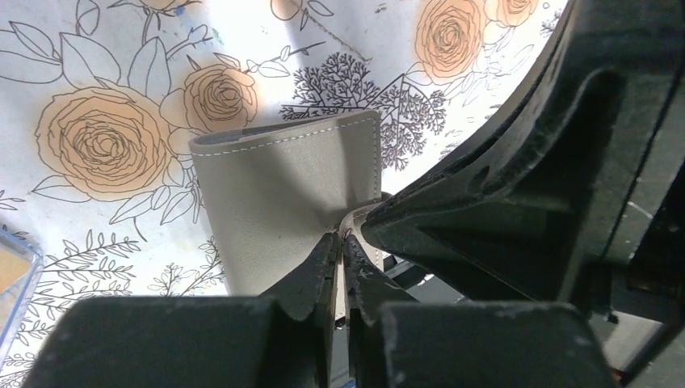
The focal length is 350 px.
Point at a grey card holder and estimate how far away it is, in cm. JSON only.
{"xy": [288, 174], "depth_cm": 13.4}
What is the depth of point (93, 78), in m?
0.110
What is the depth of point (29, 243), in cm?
12.3
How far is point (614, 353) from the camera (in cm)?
7.8
